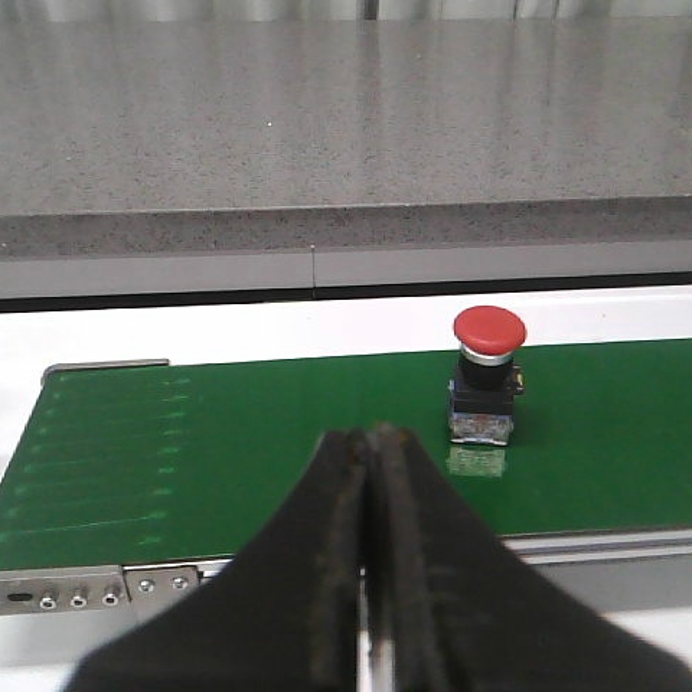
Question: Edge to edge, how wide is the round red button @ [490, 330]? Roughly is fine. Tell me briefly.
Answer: About 36 mm, judging by the image.

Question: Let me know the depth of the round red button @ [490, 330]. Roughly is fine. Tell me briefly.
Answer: Looks like 366 mm.

